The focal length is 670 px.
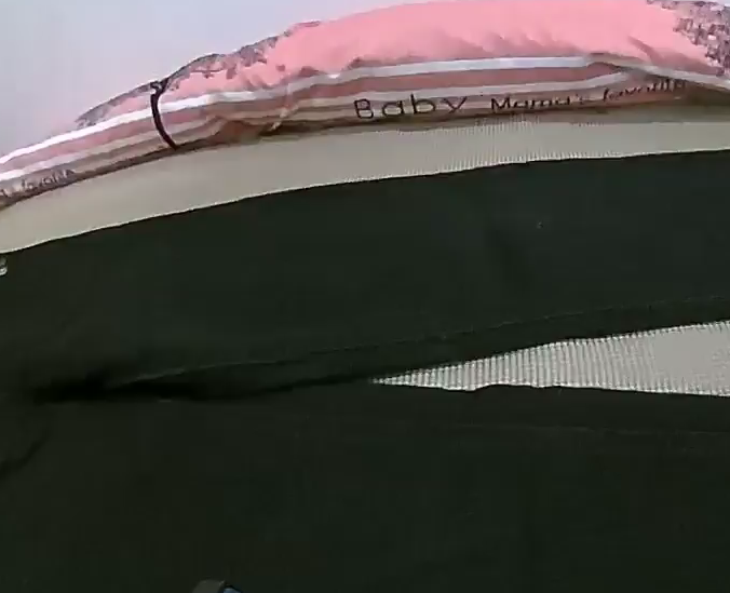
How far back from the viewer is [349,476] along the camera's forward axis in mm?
281

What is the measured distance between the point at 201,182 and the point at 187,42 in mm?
255

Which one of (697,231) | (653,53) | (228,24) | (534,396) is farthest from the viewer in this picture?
(228,24)

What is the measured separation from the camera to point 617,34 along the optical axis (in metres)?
0.48

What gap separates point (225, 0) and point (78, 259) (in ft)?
1.14

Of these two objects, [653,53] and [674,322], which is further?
[653,53]

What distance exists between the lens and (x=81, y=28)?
0.72m

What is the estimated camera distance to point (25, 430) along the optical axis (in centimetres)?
35.0

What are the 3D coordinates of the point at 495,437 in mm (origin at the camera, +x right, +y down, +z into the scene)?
(55, 61, 279)

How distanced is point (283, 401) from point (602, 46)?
36.4 cm

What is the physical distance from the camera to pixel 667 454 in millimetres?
250

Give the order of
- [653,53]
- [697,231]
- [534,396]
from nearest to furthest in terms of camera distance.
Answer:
[534,396] → [697,231] → [653,53]

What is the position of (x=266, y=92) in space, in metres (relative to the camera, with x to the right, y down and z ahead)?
(-0.092, -0.178, 0.566)

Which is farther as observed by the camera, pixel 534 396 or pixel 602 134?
pixel 602 134

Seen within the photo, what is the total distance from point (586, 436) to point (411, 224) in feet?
0.69

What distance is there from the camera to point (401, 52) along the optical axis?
0.53m

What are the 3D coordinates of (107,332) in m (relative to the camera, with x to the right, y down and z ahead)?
(-0.167, 0.017, 0.408)

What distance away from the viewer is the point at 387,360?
33.7cm

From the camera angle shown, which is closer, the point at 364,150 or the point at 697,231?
the point at 697,231

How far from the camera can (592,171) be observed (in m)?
0.45

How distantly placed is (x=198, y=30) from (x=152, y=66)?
7.3cm

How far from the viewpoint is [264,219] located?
48.7 cm

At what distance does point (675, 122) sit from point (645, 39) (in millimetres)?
74
